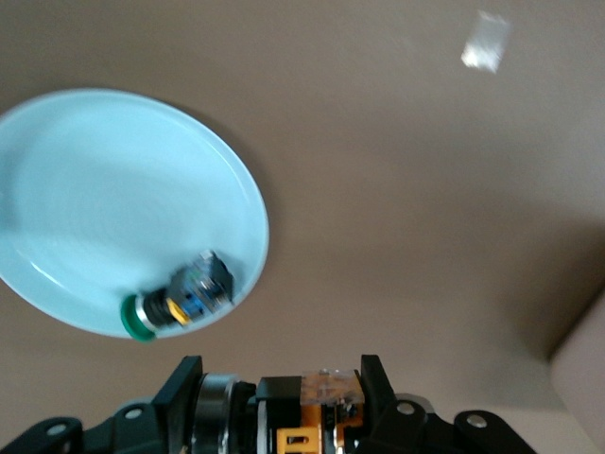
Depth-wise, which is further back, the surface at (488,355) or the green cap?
surface at (488,355)
